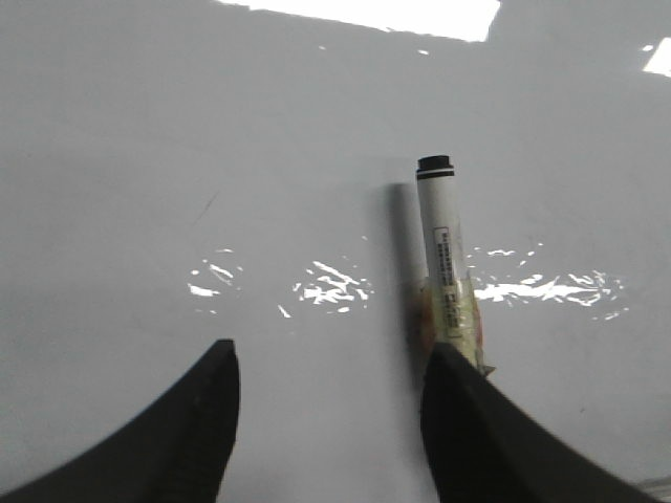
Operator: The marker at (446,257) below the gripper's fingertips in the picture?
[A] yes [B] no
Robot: B
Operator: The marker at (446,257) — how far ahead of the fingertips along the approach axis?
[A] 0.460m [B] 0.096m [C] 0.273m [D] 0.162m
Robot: B
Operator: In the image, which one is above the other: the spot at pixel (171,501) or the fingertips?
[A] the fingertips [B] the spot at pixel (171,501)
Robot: A
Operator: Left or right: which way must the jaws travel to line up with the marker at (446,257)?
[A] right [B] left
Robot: A
